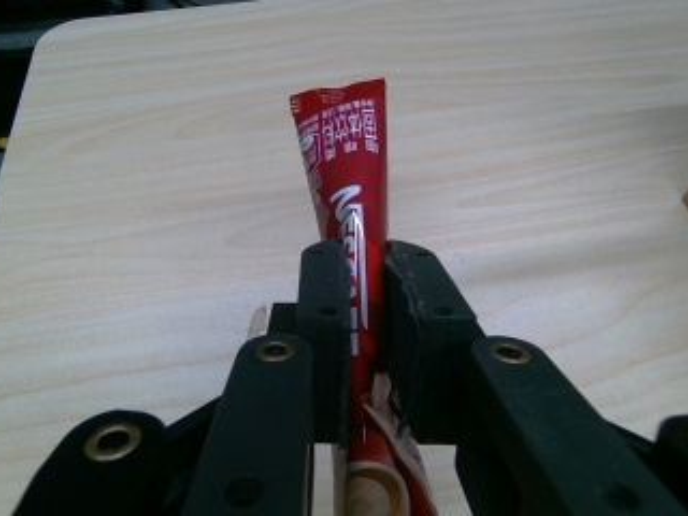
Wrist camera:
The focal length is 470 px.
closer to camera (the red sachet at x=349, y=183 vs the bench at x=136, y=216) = The red sachet
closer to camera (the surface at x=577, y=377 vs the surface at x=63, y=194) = The surface at x=577, y=377
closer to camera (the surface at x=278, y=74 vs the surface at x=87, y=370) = The surface at x=87, y=370
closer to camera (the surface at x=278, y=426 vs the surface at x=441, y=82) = The surface at x=278, y=426
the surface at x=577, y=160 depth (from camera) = 22.1 centimetres
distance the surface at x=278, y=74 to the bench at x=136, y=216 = 11.1 centimetres
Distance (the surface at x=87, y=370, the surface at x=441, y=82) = 21.4 centimetres
